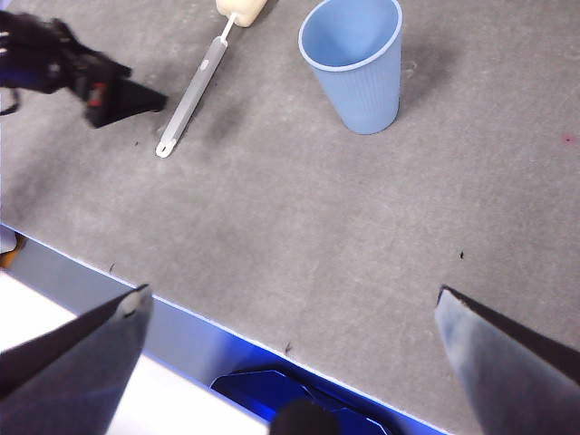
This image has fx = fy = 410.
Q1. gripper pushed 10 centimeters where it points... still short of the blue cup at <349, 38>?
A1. yep

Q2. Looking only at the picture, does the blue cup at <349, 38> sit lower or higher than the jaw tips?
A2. higher

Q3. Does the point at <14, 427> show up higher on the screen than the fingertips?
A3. nope

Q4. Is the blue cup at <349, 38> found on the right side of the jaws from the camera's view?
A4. yep

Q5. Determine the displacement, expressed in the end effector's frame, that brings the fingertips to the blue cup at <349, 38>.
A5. right by 4.8 centimeters, up by 8.8 centimeters, forward by 28.8 centimeters

